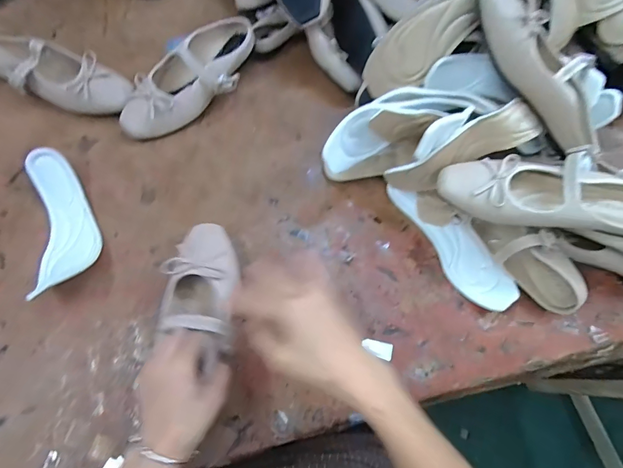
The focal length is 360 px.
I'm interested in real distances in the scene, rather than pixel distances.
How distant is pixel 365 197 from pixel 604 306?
360 millimetres

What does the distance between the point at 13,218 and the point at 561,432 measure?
139.6 centimetres

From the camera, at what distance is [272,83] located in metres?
0.61

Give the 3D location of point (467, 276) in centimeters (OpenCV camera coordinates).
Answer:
(21.6, 5.9, 48.9)

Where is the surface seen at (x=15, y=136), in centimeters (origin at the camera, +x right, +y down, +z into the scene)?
(-44.3, -14.5, 55.7)

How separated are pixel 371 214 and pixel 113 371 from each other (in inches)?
15.44

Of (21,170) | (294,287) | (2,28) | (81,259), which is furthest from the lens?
(2,28)

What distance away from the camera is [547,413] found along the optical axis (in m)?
1.04

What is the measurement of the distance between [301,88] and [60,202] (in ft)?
1.31

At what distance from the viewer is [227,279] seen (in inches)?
17.34

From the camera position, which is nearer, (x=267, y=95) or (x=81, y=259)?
(x=81, y=259)

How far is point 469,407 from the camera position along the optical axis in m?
1.06

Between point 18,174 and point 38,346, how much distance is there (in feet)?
0.83

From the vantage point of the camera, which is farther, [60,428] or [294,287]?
[60,428]

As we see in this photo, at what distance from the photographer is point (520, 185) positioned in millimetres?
444

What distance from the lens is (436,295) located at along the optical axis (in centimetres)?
48.5

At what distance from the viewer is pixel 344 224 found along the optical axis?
52.3 centimetres

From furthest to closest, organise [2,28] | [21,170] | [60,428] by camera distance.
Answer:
[2,28], [21,170], [60,428]

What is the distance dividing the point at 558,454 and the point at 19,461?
126.1cm

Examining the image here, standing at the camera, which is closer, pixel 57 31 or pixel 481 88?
pixel 481 88

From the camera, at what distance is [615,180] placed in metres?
0.41

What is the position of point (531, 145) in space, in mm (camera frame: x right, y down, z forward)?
(297, -119, 483)

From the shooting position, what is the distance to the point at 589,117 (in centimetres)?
46.8
